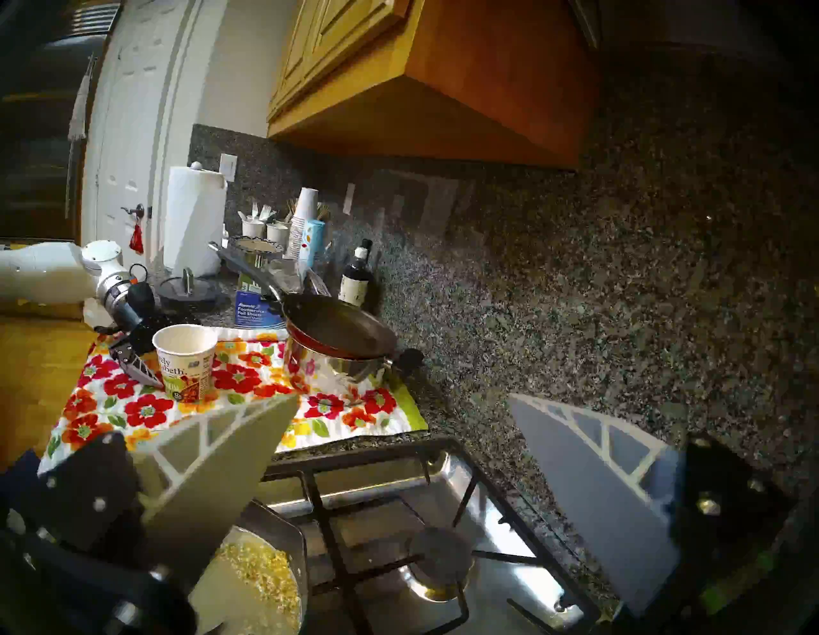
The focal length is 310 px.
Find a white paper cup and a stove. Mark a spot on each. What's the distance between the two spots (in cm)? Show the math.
White paper cup: at (194, 356), depth ≈ 40.6 cm
Stove: at (416, 545), depth ≈ 31.3 cm
Offset in the image plane ≈ 36.1 cm
Depth offset = 40.6 - 31.3 = 9.3 cm
Total distance = √(offset in the image plane² + depth offset²) = √(36.1² + 9.3²) = 37.3 cm
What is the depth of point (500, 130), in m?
0.342
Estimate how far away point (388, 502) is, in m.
0.358
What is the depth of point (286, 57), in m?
0.912
